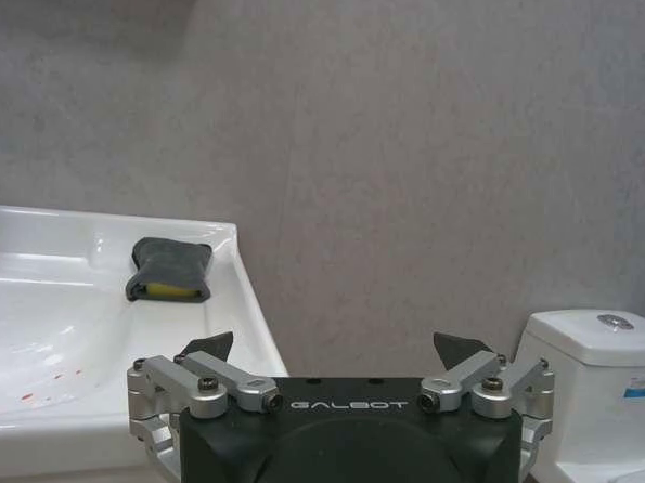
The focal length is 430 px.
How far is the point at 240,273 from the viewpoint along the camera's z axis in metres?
0.571

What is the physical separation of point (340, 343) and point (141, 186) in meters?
0.479

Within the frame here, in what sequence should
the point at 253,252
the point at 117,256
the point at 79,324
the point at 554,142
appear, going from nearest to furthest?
the point at 79,324 → the point at 117,256 → the point at 253,252 → the point at 554,142

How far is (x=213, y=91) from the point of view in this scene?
66.9 centimetres

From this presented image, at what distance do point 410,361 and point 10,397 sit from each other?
71.1 cm

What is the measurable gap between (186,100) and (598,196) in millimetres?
886

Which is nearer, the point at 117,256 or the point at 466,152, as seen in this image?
the point at 117,256

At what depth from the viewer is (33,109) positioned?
0.602 meters

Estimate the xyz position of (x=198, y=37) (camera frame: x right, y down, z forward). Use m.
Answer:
(-0.189, -0.313, 0.642)

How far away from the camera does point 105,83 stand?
0.621 meters

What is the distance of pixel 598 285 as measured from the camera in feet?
3.342

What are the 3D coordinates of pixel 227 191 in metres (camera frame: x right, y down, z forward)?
(-0.162, -0.086, 0.716)

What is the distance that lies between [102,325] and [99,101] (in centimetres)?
33.5

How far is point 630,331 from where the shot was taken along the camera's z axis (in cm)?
91.0

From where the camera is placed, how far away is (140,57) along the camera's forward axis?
2.054 ft

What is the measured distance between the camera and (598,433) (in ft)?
2.872

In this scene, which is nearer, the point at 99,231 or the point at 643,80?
the point at 99,231

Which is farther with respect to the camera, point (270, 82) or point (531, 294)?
point (531, 294)

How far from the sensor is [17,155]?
611 mm

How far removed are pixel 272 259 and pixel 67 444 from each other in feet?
1.718

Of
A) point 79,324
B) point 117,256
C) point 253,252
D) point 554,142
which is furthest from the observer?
point 554,142

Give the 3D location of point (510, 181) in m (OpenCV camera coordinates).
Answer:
(0.384, -0.124, 0.874)

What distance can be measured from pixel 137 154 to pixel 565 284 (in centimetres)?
94.5
